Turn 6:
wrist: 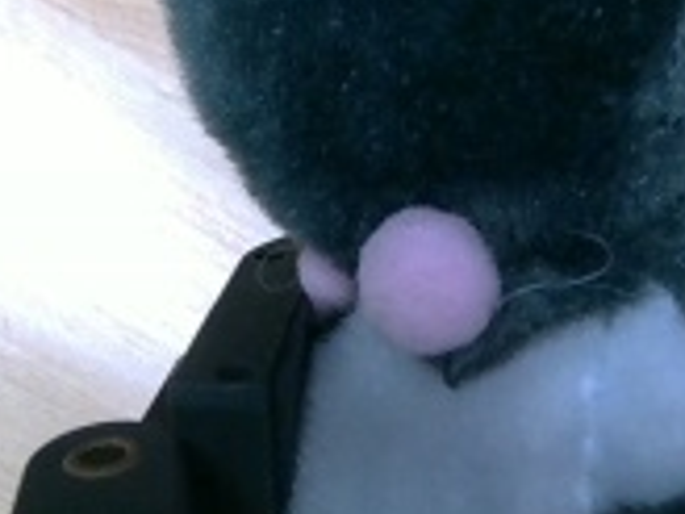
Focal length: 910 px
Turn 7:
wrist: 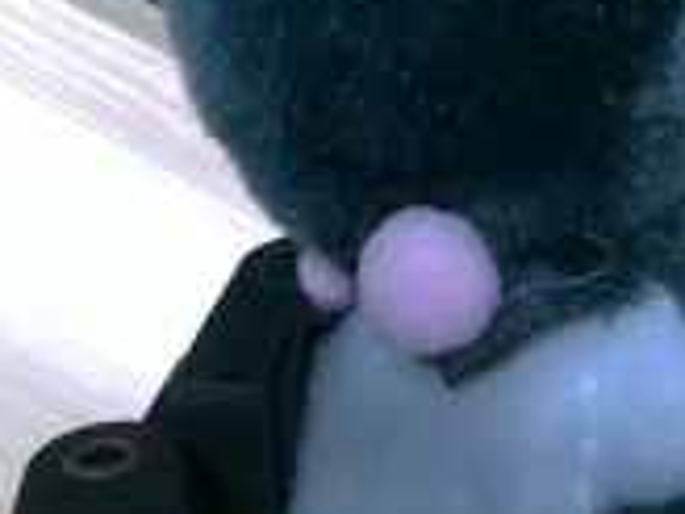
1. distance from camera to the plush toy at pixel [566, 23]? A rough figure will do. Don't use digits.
Sixty-seven millimetres
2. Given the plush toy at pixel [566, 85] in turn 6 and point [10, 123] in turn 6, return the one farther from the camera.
Point [10, 123] in turn 6
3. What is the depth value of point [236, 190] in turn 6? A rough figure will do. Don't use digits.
Two hundred twenty-six millimetres
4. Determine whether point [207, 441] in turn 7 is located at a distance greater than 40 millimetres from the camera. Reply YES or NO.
YES
